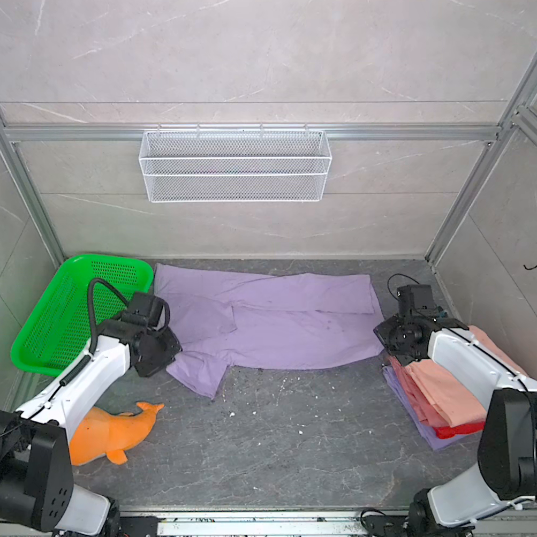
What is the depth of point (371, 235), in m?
1.21
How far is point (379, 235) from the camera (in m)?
1.21
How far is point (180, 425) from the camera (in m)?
0.90
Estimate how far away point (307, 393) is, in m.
0.94
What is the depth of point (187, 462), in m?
0.84
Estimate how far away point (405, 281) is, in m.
1.18
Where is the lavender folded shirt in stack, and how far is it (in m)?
(439, 446), 0.858 m
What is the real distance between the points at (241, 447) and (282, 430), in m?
0.10
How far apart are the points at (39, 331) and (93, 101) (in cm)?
56.9
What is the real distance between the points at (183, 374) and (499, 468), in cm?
62.3
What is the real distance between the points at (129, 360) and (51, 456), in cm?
21.0
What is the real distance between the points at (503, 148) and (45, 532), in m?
1.19
